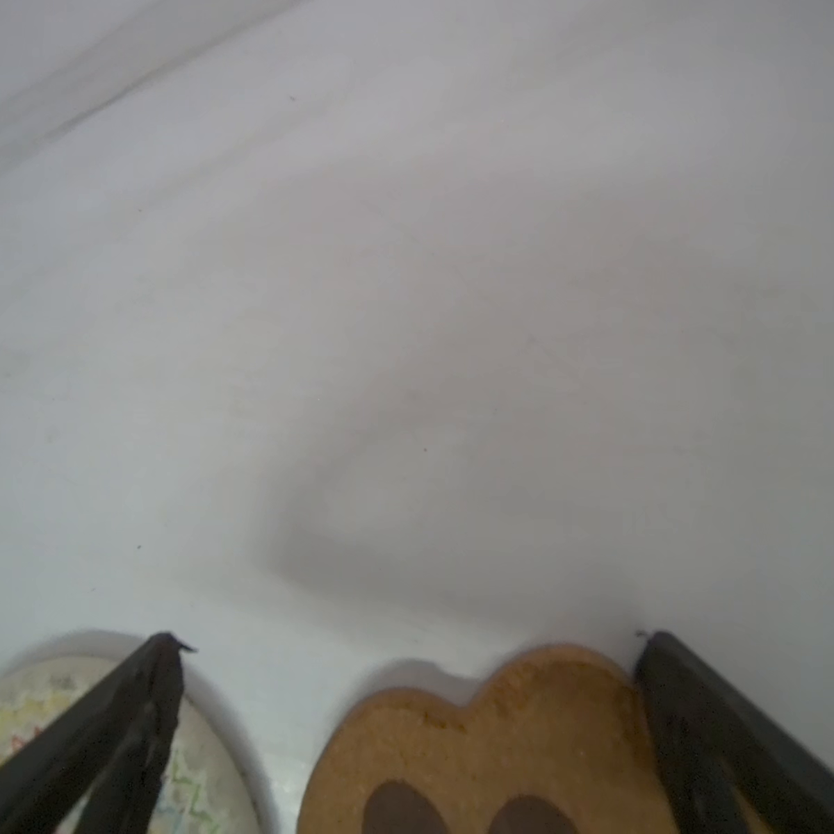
**Fingertips: closer than 20 mm to the brown paw-print coaster @ (536, 759)? (yes/no)**
no

